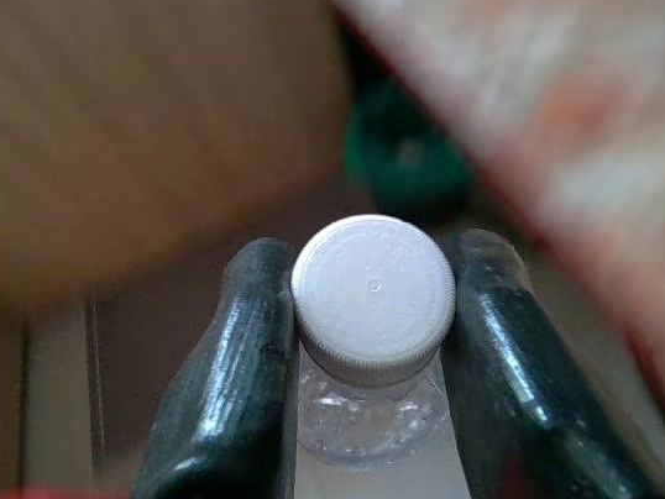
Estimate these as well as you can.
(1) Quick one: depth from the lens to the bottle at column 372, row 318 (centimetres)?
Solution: Depth: 8 cm.
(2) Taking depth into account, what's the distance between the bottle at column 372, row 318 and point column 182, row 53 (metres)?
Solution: About 0.84 m.
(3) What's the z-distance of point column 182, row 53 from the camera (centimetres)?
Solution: 81 cm, roughly.
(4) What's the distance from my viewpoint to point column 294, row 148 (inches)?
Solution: It's about 40 in away.
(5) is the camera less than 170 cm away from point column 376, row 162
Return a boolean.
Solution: True
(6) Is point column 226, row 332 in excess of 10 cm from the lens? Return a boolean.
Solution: False
